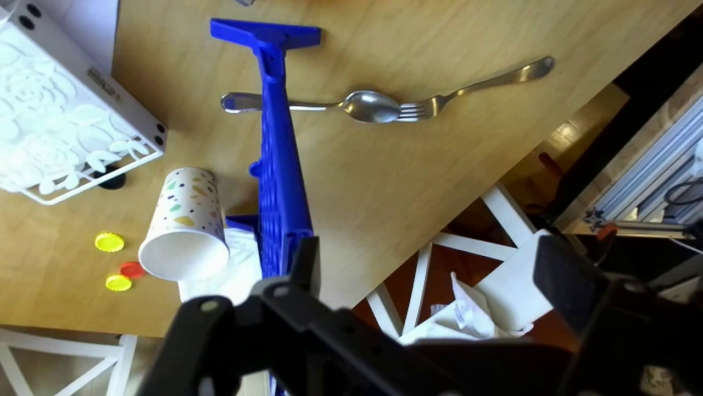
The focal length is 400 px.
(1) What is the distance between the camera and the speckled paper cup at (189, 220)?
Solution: The speckled paper cup at (189, 220) lies at roughly 408 mm from the camera.
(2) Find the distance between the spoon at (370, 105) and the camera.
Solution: From the lens, the spoon at (370, 105) is about 443 mm away.
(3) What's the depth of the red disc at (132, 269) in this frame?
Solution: The red disc at (132, 269) is at a depth of 578 mm.
